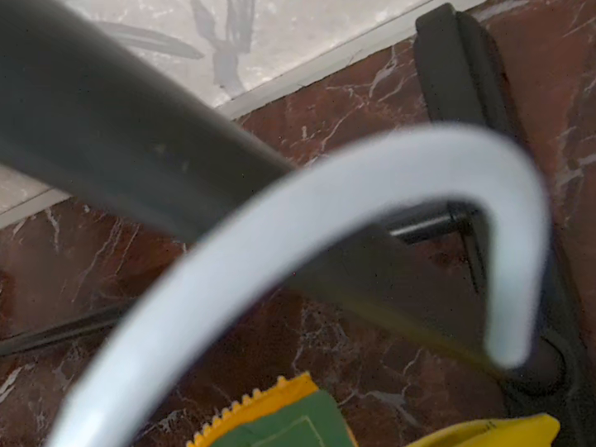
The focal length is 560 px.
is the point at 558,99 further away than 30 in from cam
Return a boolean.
False
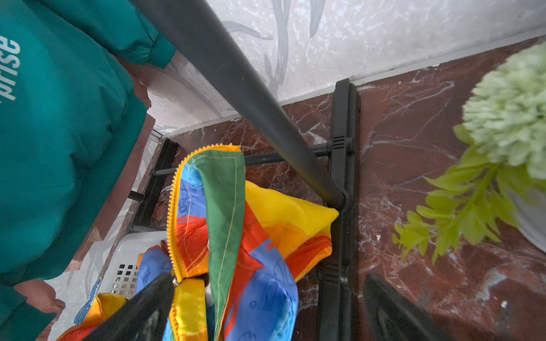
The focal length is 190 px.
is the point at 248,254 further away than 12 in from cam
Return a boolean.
False
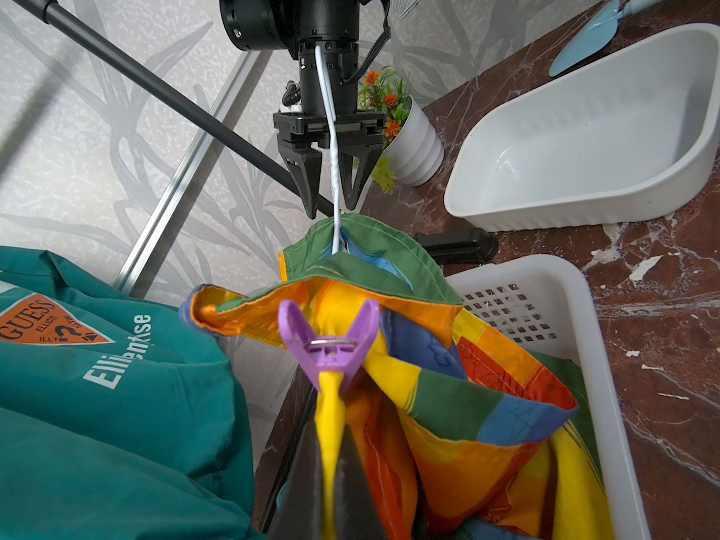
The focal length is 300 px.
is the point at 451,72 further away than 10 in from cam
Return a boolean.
True
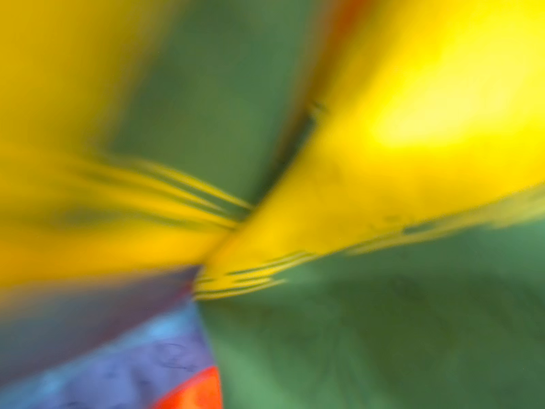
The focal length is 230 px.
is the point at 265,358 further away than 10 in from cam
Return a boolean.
False
